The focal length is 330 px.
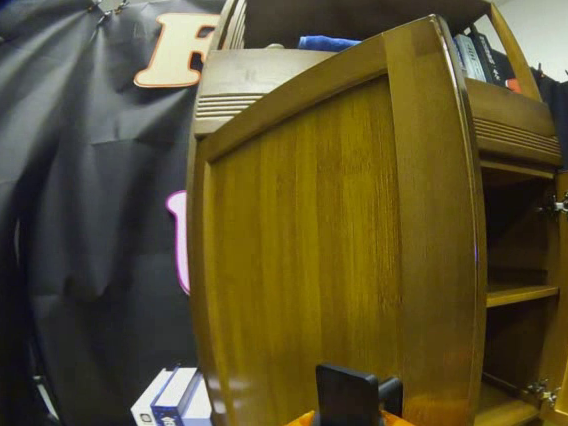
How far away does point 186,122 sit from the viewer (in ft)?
2.332

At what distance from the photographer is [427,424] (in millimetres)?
99

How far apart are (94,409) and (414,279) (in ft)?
2.354

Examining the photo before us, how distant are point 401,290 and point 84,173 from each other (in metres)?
0.697

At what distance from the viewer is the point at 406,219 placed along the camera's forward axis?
0.126 meters

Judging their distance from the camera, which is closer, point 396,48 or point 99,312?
point 396,48

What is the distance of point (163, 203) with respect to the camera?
68.2 cm

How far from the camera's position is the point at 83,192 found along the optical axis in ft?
1.931

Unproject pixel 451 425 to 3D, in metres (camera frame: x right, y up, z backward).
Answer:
(0.066, -0.098, -0.090)

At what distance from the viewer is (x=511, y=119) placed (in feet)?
1.200

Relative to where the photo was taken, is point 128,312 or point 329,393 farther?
point 128,312

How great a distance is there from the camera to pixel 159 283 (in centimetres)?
65.2

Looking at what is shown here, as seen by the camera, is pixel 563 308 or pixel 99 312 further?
pixel 99 312

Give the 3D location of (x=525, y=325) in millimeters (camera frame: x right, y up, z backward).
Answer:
(435, -219, -423)

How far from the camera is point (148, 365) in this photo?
60.5cm

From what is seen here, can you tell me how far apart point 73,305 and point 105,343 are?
4.87 inches

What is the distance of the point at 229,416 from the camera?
0.901 feet

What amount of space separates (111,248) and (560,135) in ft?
4.705

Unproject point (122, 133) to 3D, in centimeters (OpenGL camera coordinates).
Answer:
(-37.6, 21.9, -65.2)

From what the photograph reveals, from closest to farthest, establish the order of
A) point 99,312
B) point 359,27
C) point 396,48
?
point 396,48 → point 99,312 → point 359,27

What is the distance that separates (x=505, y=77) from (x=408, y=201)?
2.037 feet

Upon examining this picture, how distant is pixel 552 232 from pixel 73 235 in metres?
0.872

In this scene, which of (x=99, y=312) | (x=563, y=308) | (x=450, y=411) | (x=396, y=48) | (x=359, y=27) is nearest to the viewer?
(x=450, y=411)
